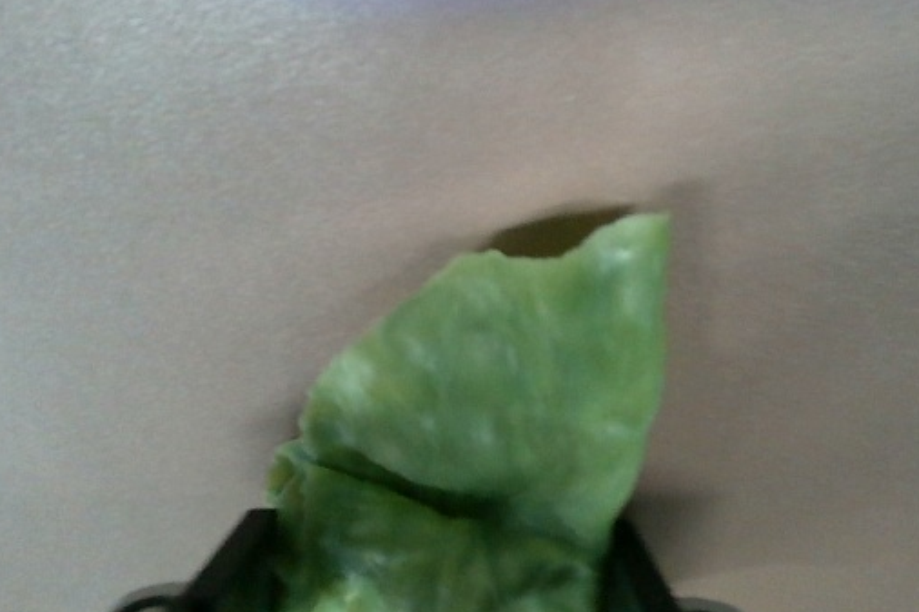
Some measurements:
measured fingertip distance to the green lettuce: 6.3 cm
